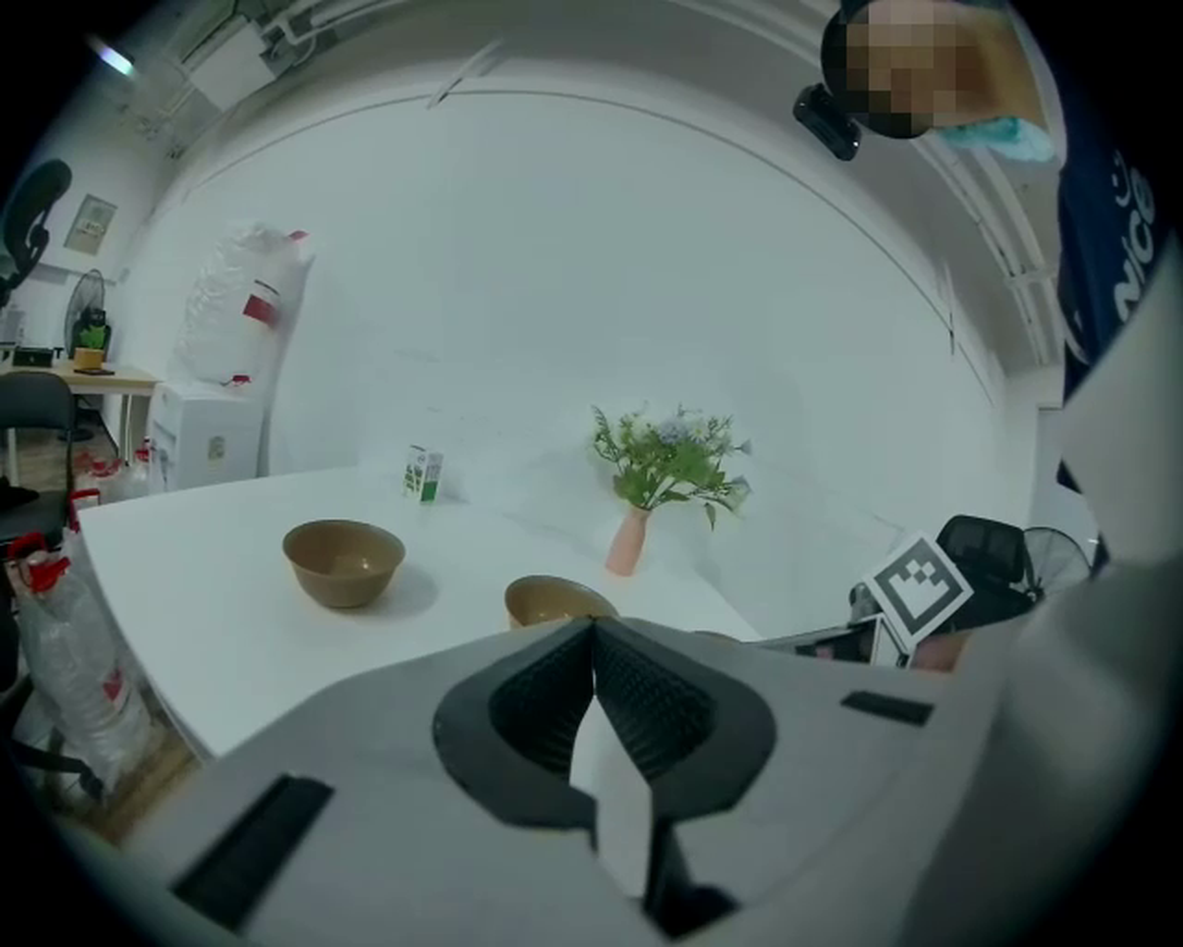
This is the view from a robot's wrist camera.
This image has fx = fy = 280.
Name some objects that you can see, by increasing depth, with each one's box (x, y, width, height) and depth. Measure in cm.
brown bowl: [505, 575, 112, 54]; 28.3 cm
green leafy flower bouquet: [593, 407, 159, 122]; 41.3 cm
pink vase: [606, 507, 46, 70]; 49.7 cm
green and white box: [403, 446, 39, 57]; 50.3 cm

